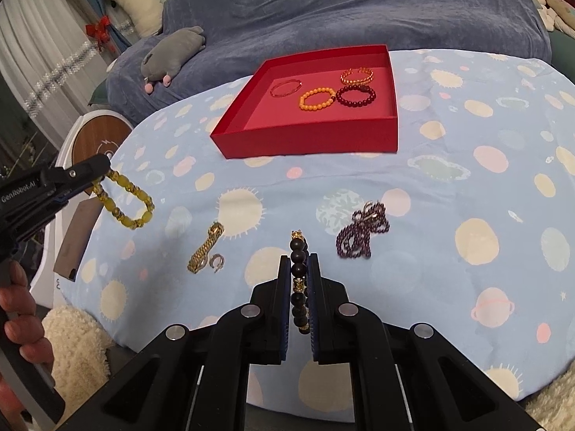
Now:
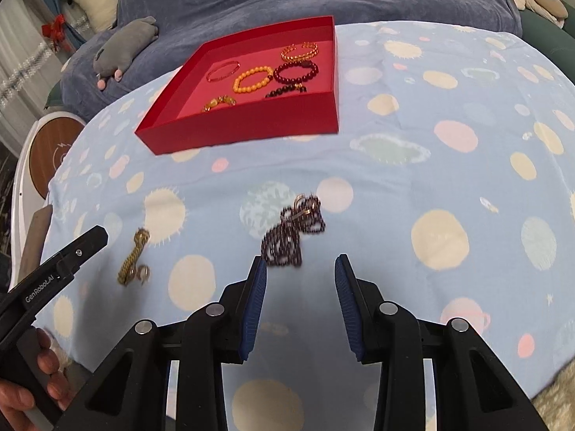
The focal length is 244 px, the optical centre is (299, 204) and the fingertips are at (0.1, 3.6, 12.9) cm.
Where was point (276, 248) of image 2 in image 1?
[349, 243]
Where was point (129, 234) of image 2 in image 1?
[201, 227]
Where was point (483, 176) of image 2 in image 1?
[511, 192]
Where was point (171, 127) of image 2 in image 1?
[243, 135]
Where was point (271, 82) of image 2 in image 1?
[335, 103]
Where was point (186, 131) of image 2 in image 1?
[259, 140]
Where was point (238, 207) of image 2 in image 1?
[315, 208]
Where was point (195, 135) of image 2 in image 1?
[268, 144]
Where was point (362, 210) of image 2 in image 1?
[418, 216]
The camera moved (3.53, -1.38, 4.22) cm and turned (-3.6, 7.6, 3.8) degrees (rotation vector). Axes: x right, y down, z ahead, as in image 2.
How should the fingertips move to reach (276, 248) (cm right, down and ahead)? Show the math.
Match in image 1: (349, 243)
Lens distortion: small
Corrected for the turn = (349, 243) rotated by (3.6, -7.6, -3.8) degrees = (318, 225)
Disparity in x = 318 - 276 = 42 px
Pixels from centre = 318 - 299 = 19 px
Depth = (focal length × move right - pixels from centre × move ahead) / disparity = (244 × 3.53 - 19 × 4.22) / 42 = (861.32 - 80.18) / 42 = 781.14 / 42 = 18.6 cm
Right of the camera = (x - centre x) × depth / focal length = (276 - 299) × 18.6 / 244 = -1.8 cm
Down from the camera = (y - centre y) × depth / focal length = (248 - 204) × 18.6 / 244 = 3.4 cm
Offset = (right, down, depth) - fingertips = (-1.8, 3.4, 18.6) - (0.1, 3.6, 12.9) = (-1.9, -0.2, 5.7) cm
Is that point where the fingertips would close? no
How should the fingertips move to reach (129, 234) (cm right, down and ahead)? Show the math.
Match in image 1: (201, 227)
Lens distortion: too large to triangulate
Depth by eye ≈ 22.6 cm
Right of the camera ≈ -19.3 cm
Down from the camera ≈ 3.5 cm
Offset = (right, down, depth) - fingertips = (-19.3, 3.5, 22.6) - (0.1, 3.6, 12.9) = (-19.4, -0.1, 9.7) cm
Is that point where the fingertips would close? no
